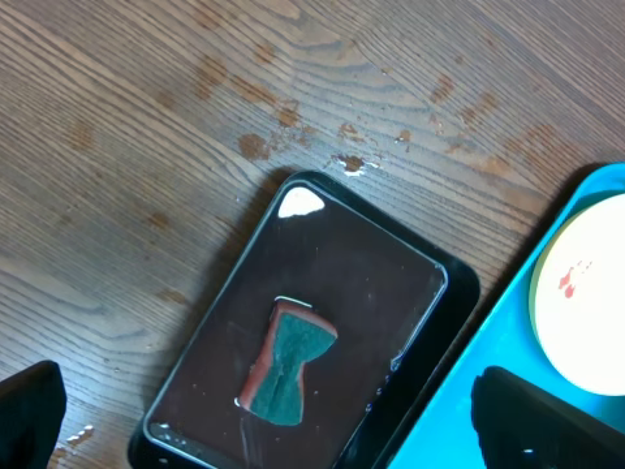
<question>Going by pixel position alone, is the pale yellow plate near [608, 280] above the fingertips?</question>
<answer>Yes.</answer>
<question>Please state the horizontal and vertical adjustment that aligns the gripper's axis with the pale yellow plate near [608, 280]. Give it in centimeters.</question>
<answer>Aligning the claw with the pale yellow plate near [608, 280] in the gripper's own frame takes 31.7 cm to the right and 13.8 cm down.</answer>
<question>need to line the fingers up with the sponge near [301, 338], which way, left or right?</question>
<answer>My answer: right.</answer>
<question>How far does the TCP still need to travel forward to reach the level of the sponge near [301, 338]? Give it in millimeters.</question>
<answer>I'd say 201 mm.</answer>
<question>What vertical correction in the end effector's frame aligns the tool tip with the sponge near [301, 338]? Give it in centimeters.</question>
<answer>For the arm to point straight at the sponge near [301, 338], its up/down shift in the tool frame is 15.3 cm down.</answer>
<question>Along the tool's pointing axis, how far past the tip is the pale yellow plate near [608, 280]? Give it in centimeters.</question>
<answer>Something like 26.3 cm.</answer>
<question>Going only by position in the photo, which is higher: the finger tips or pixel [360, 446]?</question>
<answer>In the photo, the finger tips appear higher than pixel [360, 446].</answer>
